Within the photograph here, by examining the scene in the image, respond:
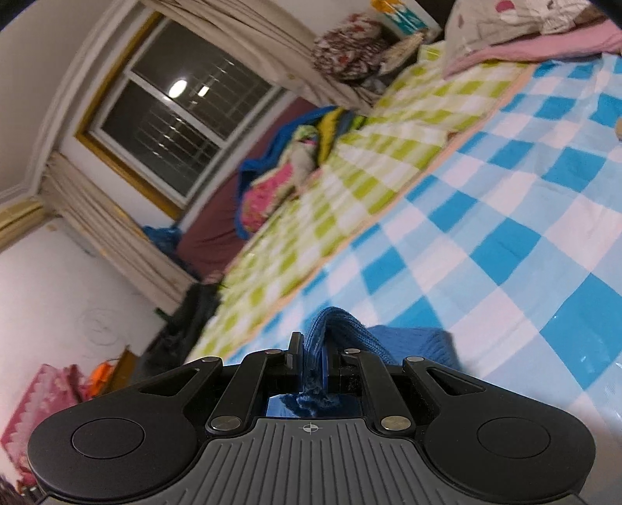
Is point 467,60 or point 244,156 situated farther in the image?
point 244,156

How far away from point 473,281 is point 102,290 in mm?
2723

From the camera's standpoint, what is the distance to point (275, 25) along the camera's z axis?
5.167 ft

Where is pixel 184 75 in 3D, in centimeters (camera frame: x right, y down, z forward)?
(-110.2, -165.1, 192.0)

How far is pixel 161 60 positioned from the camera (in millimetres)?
1798

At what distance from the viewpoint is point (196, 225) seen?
2.250m

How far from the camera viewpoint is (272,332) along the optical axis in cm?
48.3

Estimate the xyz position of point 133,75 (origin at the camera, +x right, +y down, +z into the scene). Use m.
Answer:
(-1.612, -1.735, 1.817)

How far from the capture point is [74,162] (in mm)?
1969

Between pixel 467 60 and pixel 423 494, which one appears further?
pixel 467 60

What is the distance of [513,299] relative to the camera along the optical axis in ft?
0.582

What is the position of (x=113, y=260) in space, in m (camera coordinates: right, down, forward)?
(-1.786, -0.065, 2.170)

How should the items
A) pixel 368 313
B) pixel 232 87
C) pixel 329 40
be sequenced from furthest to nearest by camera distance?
pixel 232 87 > pixel 329 40 > pixel 368 313

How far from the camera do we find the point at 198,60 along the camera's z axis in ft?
6.106

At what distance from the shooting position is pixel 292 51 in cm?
162.0

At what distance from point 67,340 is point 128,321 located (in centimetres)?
63.3

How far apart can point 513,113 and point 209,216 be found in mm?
2176

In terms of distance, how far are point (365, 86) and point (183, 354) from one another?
186.3 cm

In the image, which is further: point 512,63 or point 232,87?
point 232,87

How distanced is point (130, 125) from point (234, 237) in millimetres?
1540

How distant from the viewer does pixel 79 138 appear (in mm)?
1872

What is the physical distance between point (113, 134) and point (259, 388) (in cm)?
305.7

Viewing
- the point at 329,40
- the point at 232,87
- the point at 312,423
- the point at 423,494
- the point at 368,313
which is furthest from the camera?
the point at 232,87
